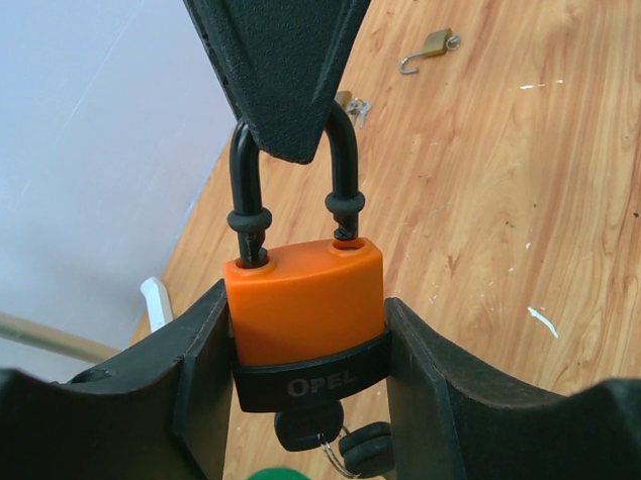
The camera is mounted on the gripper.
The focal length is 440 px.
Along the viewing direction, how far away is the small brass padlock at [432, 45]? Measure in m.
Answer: It's about 0.577 m away.
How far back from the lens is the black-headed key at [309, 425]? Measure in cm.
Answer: Roughly 12.1 cm.
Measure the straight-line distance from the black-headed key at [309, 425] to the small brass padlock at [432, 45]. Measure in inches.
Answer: ~22.6 in
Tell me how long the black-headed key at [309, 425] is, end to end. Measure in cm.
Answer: About 1.9 cm.
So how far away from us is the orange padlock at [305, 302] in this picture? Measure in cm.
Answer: About 11.3 cm from the camera.
